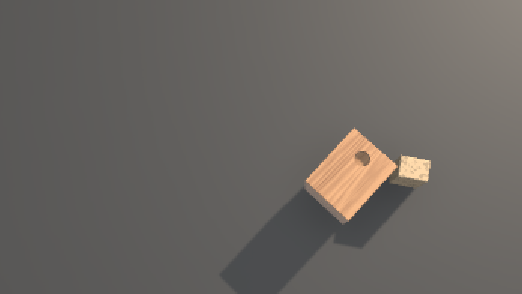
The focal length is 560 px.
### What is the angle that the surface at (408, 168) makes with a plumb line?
88 degrees

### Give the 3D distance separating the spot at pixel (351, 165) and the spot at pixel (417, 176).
62 millimeters

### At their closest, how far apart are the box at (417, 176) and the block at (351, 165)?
4 millimeters

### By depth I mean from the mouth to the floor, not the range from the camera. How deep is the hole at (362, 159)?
6 millimeters

